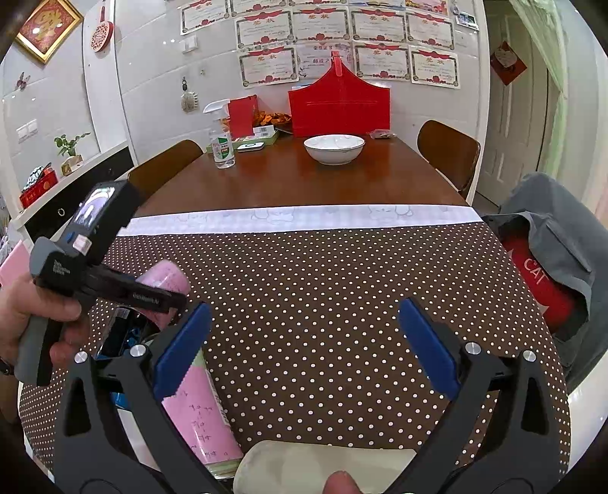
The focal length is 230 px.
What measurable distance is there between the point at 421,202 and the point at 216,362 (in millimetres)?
431

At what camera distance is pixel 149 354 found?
6.2 centimetres

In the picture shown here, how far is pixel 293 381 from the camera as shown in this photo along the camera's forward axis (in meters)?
0.190

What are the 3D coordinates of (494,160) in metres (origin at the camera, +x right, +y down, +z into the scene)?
(1.767, -0.691, 1.576)

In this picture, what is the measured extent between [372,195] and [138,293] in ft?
1.406

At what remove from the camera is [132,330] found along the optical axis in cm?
17.5

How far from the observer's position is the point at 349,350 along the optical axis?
0.210 metres

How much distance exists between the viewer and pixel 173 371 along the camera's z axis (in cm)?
6.6

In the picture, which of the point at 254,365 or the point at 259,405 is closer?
the point at 259,405

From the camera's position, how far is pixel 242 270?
1.037 ft

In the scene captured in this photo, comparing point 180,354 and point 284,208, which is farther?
point 284,208

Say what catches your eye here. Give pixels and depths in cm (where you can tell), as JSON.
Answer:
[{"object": "spray bottle", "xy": [222, 144], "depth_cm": 65.2}, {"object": "white bowl", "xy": [334, 148]}, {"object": "red holder", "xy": [338, 103], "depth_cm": 82.2}, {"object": "pale green cup", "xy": [315, 467]}, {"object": "grey jacket", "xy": [550, 243]}]

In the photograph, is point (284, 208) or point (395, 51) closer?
point (284, 208)

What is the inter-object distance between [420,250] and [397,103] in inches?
38.25

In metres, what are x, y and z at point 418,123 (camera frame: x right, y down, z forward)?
(0.577, -0.569, 1.003)

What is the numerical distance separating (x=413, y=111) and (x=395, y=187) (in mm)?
794

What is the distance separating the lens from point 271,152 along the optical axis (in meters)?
0.774

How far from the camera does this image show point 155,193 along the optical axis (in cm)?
61.0
